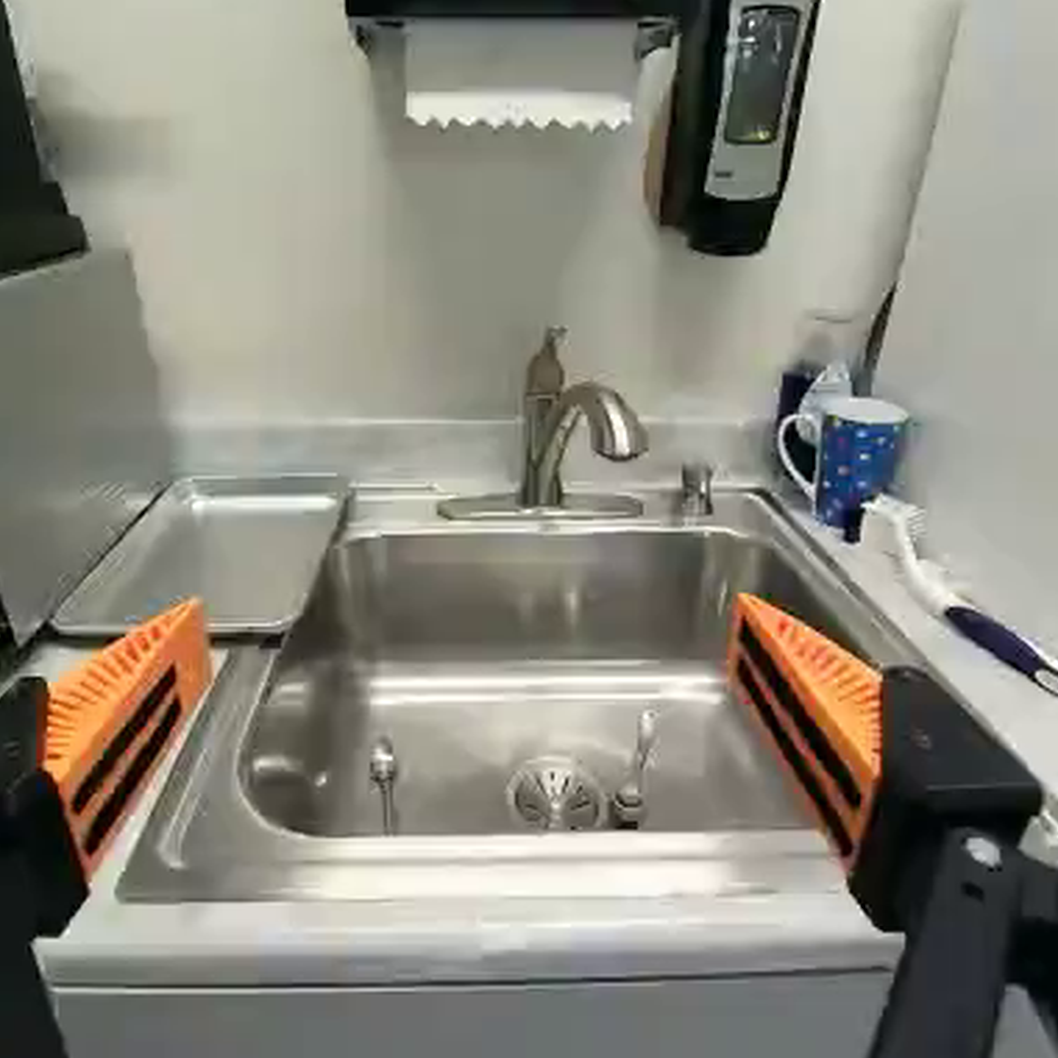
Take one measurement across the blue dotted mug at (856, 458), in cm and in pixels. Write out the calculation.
Physical size ≈ 11.0 cm
Endpoints: (819, 419), (885, 490)
Size in pixels = √((885 - 819)² + (490 - 419)²) = 97 px
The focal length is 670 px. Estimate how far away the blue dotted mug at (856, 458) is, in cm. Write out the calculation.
Distance = focal length · physical size / size in pixels = 670 · 11.0 / 97 = 76.0 cm
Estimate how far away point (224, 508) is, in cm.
85.7
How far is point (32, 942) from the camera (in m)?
0.094
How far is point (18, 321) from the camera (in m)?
0.561
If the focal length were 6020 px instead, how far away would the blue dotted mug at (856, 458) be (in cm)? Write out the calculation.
Distance = focal length · physical size / size in pixels = 6020 · 11.0 / 97 = 682.7 cm
